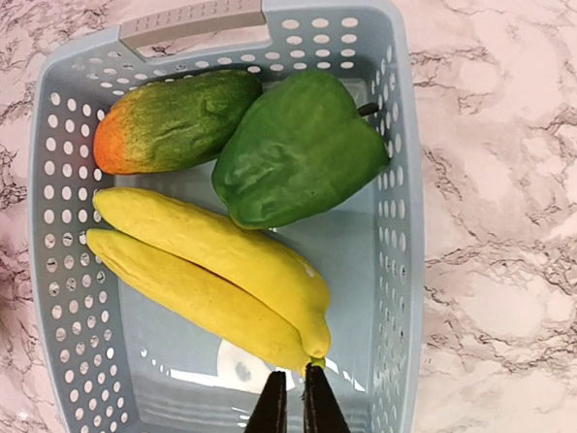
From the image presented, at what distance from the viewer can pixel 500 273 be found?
0.205 metres

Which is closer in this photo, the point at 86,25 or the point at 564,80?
the point at 564,80

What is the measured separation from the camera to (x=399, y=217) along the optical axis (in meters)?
0.152

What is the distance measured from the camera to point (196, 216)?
189mm

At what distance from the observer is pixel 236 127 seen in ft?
0.588

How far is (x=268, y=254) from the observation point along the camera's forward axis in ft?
0.619

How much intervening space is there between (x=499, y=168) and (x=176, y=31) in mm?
223

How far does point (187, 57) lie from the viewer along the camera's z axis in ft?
0.576

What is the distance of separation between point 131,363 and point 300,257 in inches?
6.63

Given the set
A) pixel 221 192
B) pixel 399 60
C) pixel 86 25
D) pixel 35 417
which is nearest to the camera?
pixel 399 60

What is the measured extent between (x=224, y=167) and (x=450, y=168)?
0.487 ft

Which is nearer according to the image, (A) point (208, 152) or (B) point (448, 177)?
(A) point (208, 152)

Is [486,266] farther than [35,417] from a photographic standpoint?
No

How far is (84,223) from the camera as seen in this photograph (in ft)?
0.659

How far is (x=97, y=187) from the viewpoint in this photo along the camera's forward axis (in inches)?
8.40

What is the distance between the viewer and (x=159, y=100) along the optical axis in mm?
175

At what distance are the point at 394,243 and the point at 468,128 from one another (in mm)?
113

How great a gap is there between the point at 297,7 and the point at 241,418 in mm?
273

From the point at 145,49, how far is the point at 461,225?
27.4 centimetres

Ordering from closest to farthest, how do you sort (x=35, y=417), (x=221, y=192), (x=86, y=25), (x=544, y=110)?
(x=221, y=192)
(x=544, y=110)
(x=86, y=25)
(x=35, y=417)

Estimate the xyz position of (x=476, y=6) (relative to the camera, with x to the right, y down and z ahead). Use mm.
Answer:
(150, -166, 200)

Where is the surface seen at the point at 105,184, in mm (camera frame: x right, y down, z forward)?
(-136, -23, 222)

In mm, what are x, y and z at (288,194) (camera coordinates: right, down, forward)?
(0, -10, 159)
